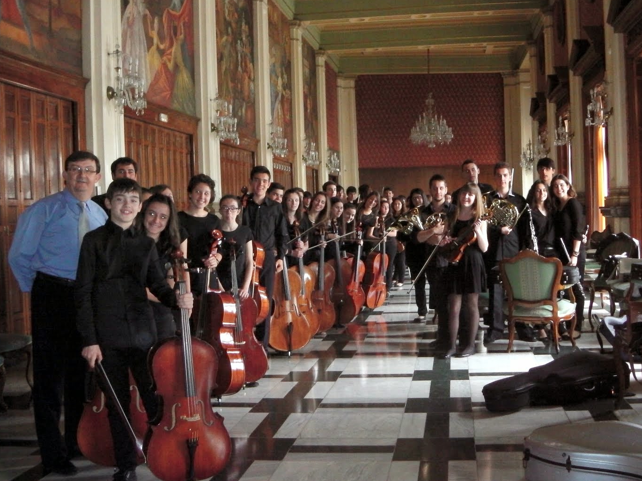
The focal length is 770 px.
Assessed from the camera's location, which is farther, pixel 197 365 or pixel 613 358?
pixel 613 358

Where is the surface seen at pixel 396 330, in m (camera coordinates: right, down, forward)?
(0.80, 0.95, 8.18)

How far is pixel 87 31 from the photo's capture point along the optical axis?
7.92 metres

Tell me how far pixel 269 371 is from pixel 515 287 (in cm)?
216

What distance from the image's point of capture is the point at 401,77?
2417 cm

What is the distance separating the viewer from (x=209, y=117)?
1144 centimetres

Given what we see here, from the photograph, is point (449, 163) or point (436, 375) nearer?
point (436, 375)

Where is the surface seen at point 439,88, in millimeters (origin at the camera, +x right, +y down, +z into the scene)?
(3695, -4754, 24023)

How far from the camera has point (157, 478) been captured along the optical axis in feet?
11.7

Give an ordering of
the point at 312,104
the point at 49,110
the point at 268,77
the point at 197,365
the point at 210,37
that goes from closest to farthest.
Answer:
the point at 197,365 → the point at 49,110 → the point at 210,37 → the point at 268,77 → the point at 312,104

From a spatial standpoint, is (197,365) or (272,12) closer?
(197,365)

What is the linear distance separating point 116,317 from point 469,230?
138 inches

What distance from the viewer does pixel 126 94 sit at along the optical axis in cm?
827

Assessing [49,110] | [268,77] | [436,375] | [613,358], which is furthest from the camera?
[268,77]

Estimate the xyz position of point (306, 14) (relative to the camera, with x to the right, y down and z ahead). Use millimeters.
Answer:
(-326, -5095, 17390)

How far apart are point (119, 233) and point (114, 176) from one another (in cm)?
170

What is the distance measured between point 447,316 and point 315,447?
2.74 metres

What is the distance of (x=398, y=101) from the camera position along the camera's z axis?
24.2 metres

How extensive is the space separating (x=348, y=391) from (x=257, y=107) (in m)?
9.96

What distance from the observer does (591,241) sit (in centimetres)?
1144

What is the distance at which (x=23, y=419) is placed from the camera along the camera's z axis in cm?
487

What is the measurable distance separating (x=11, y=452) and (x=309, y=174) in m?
15.9

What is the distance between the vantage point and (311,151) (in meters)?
18.5
